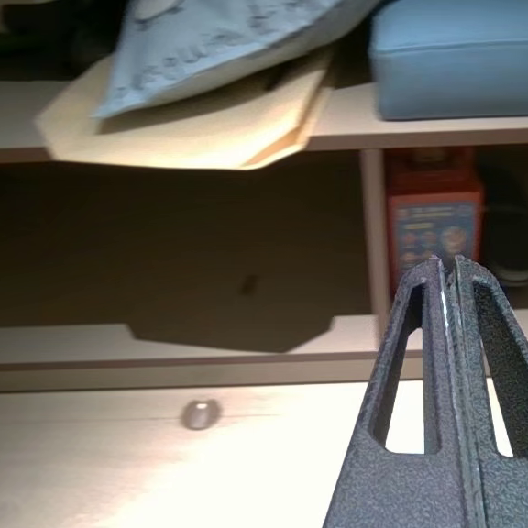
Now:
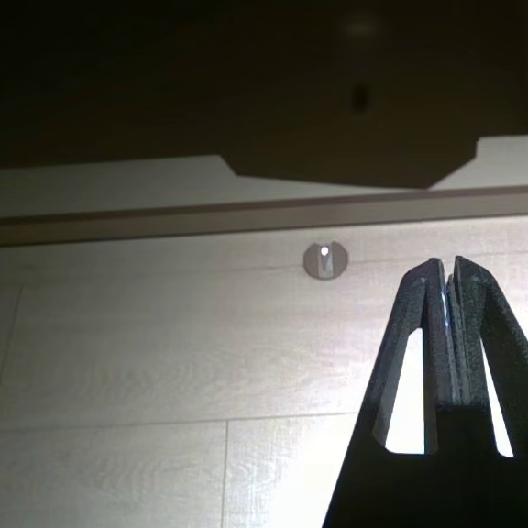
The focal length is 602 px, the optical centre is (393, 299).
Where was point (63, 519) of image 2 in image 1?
out of view
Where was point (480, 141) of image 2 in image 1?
[335, 318]
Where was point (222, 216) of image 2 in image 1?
[117, 372]
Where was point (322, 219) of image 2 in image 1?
[203, 379]
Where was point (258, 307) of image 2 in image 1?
[133, 451]
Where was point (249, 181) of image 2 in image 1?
[145, 343]
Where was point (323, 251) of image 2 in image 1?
[200, 406]
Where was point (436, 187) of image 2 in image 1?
[296, 351]
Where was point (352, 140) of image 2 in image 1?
[234, 315]
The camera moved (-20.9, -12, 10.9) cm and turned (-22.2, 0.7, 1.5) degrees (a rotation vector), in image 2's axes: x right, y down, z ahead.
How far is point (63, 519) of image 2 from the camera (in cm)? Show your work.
In image 1: out of view, so can't triangulate
Estimated depth ~ 66.7 cm
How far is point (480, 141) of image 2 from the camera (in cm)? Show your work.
In image 1: (335, 318)
Lens distortion: small
Without the rotation = (335, 318) rotated by (22.2, -0.7, -1.5) degrees = (321, 77)
Disparity in x = 321 - 480 = -159 px
Pixels from centre = 321 - 393 = -72 px
Depth = (focal length * move right - pixels from centre * move ahead) / disparity = (602 * (-20.9) - (-72) * 10.9) / (-159) = (-12581.8 - (-784.8)) / (-159) = -11797 / (-159) = 74.2 cm
